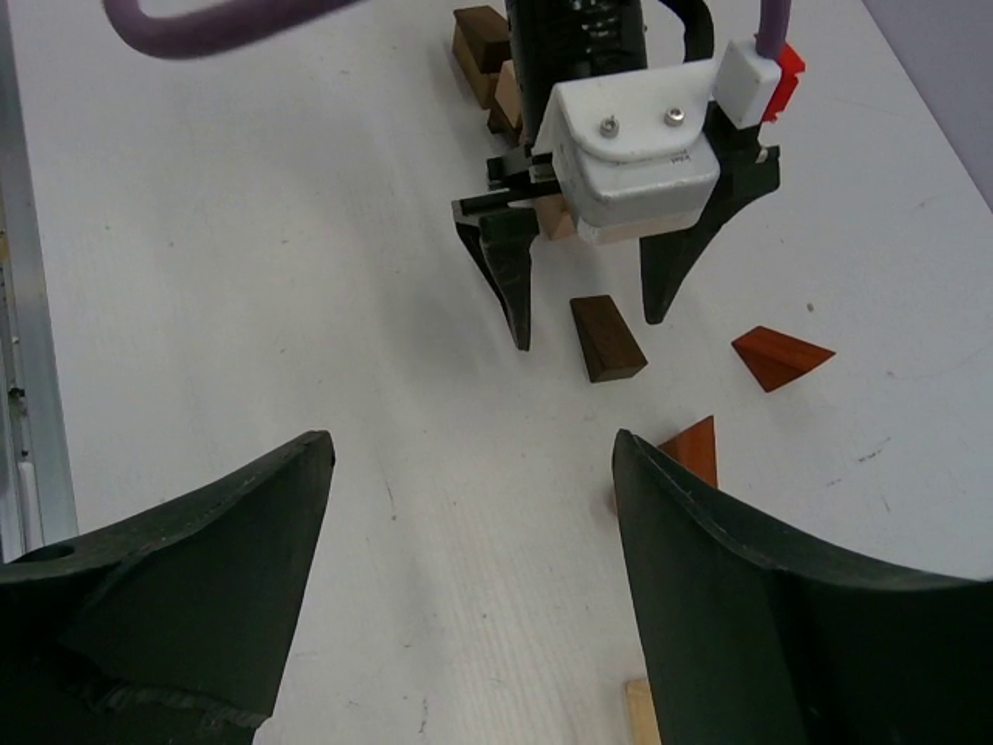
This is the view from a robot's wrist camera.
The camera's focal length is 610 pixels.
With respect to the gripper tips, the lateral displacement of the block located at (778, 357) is nineteen centimetres right.
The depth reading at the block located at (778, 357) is thirty-nine centimetres.
